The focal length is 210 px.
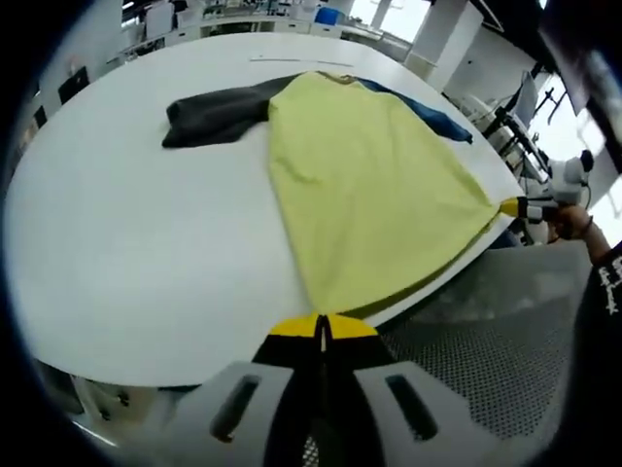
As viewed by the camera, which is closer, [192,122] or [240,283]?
[240,283]

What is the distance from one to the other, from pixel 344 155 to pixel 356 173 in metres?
0.030

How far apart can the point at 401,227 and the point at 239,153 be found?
193mm

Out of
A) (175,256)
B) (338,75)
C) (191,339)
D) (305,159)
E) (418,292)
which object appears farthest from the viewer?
(338,75)

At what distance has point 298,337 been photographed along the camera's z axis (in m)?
0.090

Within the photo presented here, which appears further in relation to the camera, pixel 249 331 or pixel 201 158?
pixel 201 158

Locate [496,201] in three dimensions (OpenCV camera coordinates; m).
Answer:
(0.366, -0.058, 0.308)

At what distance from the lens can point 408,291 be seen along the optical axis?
0.174 metres

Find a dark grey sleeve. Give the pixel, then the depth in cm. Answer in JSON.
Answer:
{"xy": [214, 115], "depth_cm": 19.9}

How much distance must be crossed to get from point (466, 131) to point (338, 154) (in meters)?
0.421

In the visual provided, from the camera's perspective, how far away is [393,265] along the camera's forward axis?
182 millimetres

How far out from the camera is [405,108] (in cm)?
34.9

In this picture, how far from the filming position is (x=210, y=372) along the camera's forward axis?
0.106 m

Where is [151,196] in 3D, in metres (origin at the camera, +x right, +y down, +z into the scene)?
(-0.172, -0.034, 0.154)

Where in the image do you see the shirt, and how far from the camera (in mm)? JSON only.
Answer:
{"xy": [369, 186], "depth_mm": 221}

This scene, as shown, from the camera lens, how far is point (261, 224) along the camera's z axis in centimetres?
17.1

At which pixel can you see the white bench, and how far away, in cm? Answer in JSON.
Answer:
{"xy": [146, 254], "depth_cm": 13.0}

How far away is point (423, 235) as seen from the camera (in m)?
0.208

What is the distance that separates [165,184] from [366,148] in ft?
0.809

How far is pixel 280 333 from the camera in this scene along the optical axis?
9.3cm
